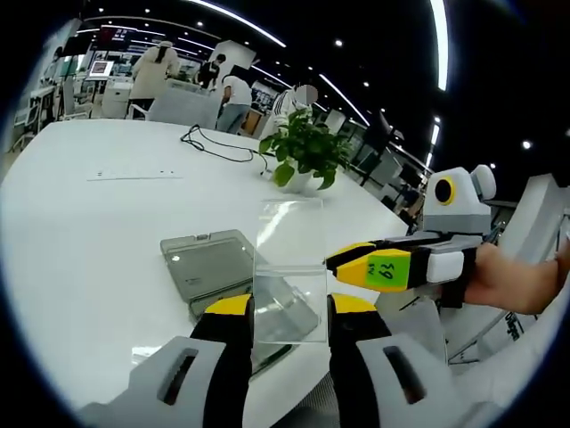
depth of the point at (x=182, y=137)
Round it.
66 centimetres
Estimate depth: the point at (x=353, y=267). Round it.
11 centimetres
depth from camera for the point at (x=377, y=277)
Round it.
10 centimetres
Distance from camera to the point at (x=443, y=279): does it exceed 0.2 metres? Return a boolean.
False
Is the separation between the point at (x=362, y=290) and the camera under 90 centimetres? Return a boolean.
True
